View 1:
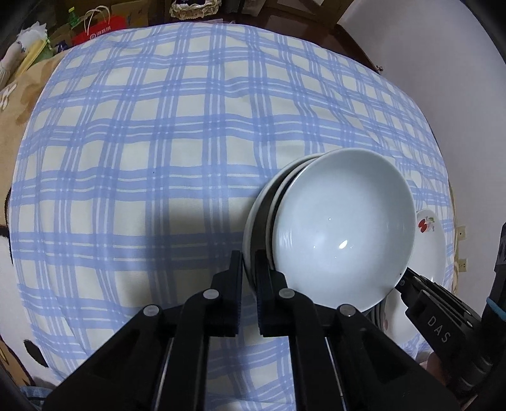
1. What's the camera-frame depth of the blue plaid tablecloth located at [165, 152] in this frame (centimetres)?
Looks like 15.7 cm.
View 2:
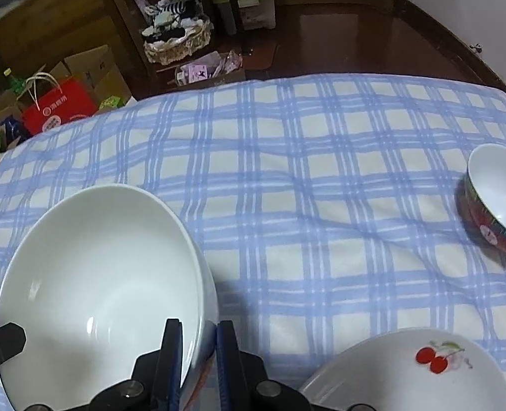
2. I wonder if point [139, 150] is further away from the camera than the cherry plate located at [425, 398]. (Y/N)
Y
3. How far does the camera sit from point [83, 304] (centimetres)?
Estimated at 16.6 cm.
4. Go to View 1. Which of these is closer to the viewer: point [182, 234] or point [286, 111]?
The nearer one is point [182, 234].
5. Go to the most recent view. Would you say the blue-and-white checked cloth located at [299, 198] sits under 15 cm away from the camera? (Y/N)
N
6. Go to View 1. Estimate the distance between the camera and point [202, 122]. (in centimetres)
Depth: 17.2 cm.
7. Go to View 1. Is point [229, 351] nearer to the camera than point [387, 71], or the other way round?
Point [229, 351] is closer.
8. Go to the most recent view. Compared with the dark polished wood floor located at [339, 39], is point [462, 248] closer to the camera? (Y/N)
Y
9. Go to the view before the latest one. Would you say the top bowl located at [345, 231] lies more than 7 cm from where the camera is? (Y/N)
Y
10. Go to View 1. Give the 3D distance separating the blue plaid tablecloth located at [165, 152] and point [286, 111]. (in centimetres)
Around 12.7 cm, point to point.
